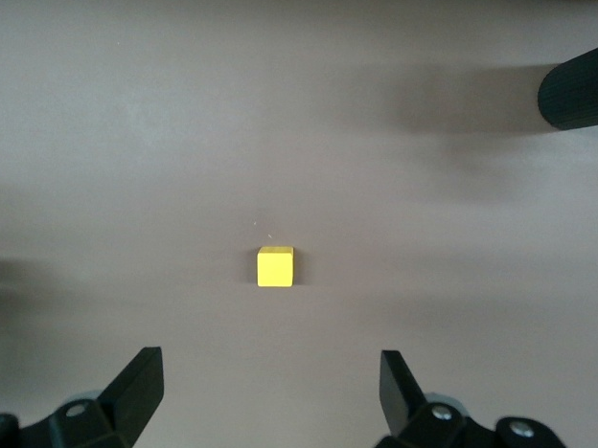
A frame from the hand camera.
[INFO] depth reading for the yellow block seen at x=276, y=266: 531 mm
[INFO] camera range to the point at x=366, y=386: 607 mm
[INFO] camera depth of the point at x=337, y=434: 621 mm
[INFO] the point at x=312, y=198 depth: 566 mm
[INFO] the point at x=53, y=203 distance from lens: 578 mm
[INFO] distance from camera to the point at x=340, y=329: 595 mm
